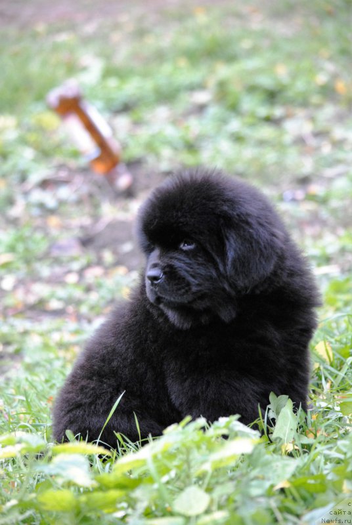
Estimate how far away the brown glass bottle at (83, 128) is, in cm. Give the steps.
Opposite edges: (56, 87), (116, 167)
True size: about 20.9 cm
Size in pixels = sqrt((116 - 56)^2 + (167 - 87)^2) = 100 px
Focal length: about 3130 px
Depth = focal length * true size / size in pixels = 3130 * 20.9 / 100 = 654.2 cm
